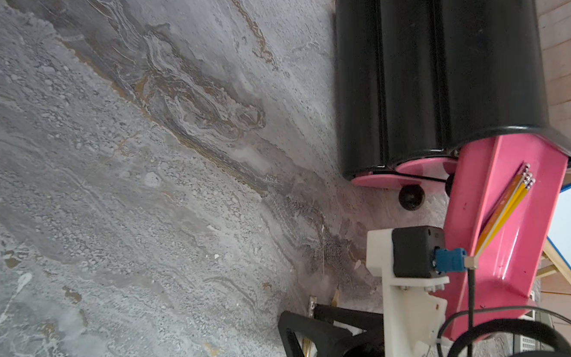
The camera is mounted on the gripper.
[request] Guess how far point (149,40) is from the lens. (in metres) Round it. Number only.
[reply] 0.24
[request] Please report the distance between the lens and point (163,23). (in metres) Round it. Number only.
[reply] 0.25
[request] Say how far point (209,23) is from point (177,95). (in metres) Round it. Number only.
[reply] 0.07
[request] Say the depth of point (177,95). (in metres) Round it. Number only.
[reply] 0.24
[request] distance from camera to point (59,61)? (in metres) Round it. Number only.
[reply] 0.21
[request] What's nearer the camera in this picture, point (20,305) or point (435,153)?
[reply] point (20,305)
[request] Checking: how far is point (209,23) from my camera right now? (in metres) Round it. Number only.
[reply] 0.27
